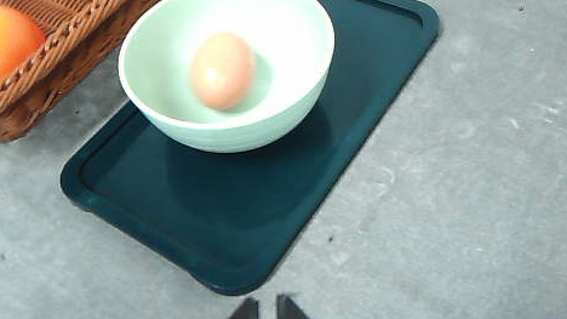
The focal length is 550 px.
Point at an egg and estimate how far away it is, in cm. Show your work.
Location: (224, 60)
Endpoints: (205, 105), (239, 36)
Span in the image = √((239 − 205)² + (105 − 36)²) = 77 px
Actual span ≈ 5.3 cm
Depth = focal length × actual span ÷ span in the image = 550 × 5.3 ÷ 77 = 37.9 cm
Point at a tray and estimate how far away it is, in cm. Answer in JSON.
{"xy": [224, 215], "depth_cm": 34.0}
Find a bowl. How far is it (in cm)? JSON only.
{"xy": [286, 27], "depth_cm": 37.8}
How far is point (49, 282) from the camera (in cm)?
33.3
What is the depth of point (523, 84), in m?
0.375
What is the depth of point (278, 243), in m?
0.321
